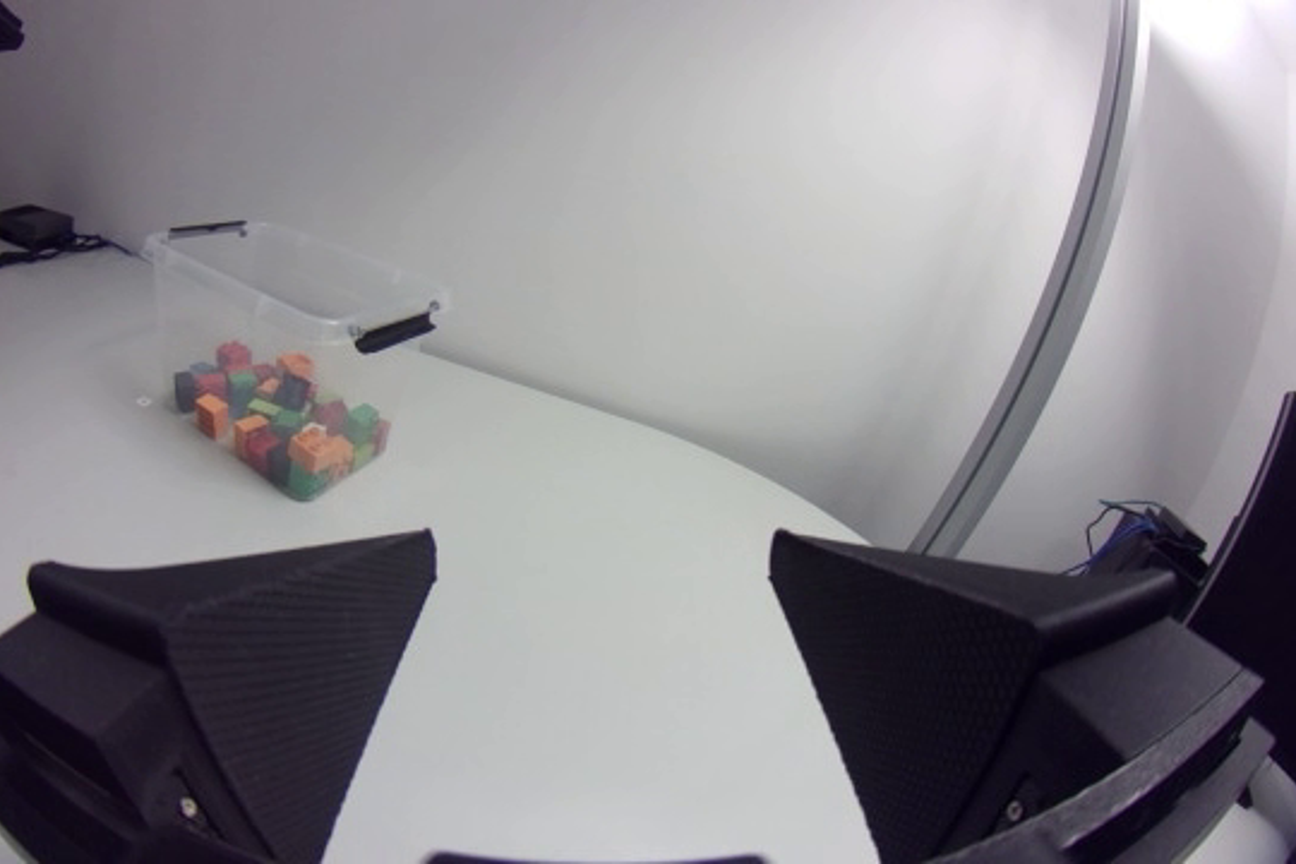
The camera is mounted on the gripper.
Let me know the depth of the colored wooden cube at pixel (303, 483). Around 40.8 cm
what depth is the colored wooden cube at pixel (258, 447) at Around 40.9 cm
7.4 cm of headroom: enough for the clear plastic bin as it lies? No
